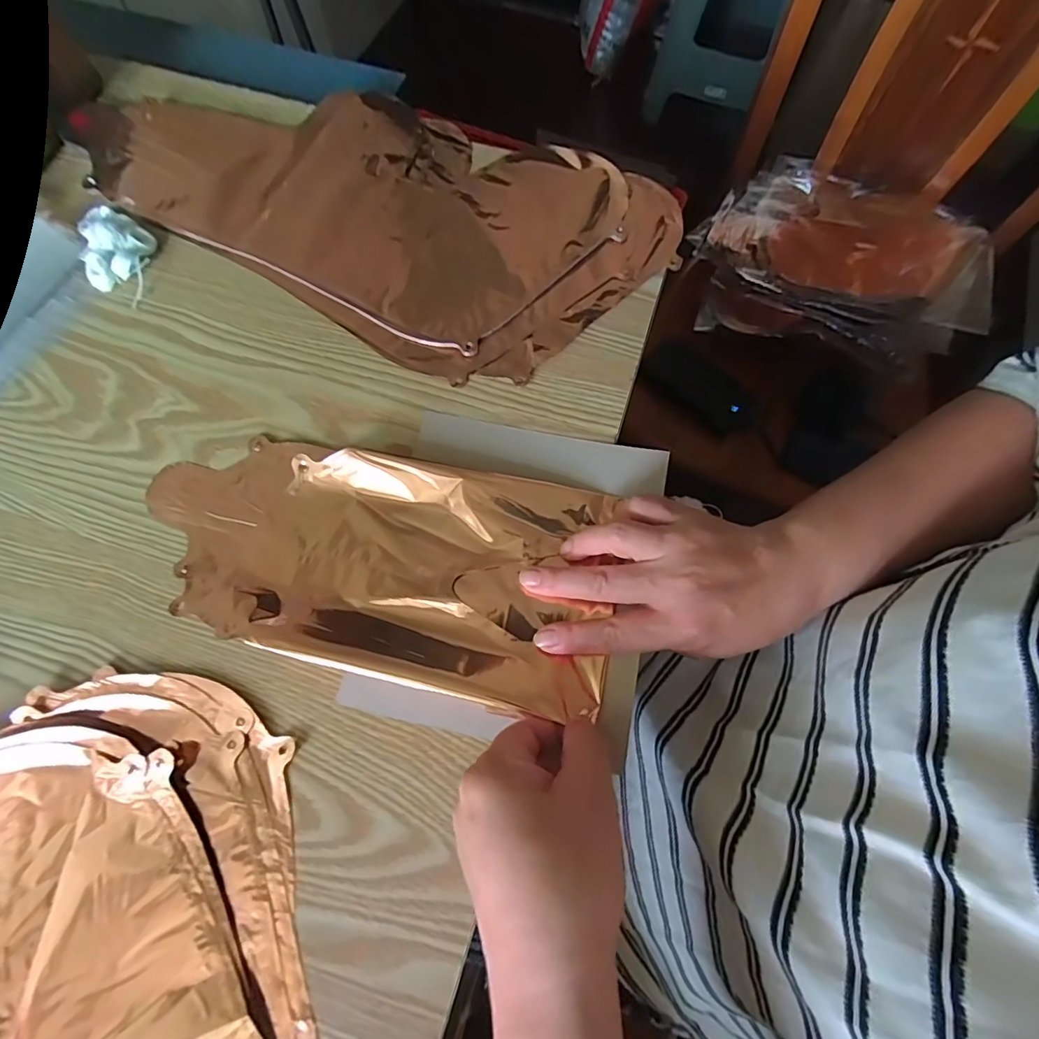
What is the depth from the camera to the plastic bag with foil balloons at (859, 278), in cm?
69.9
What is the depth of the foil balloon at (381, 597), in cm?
31.2
